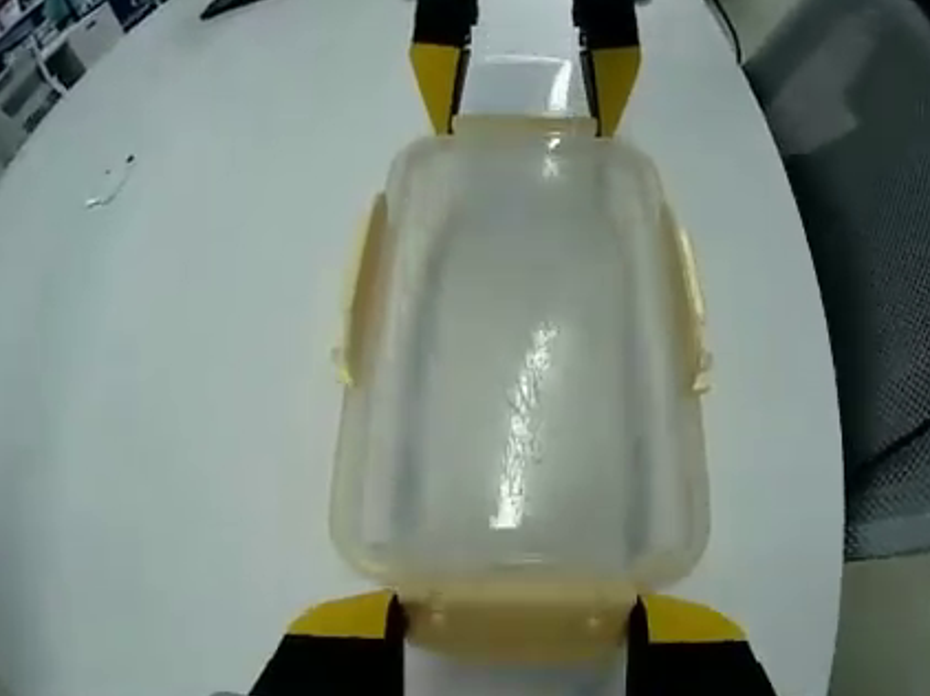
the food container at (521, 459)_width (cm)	10.8
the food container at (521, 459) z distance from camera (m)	0.130
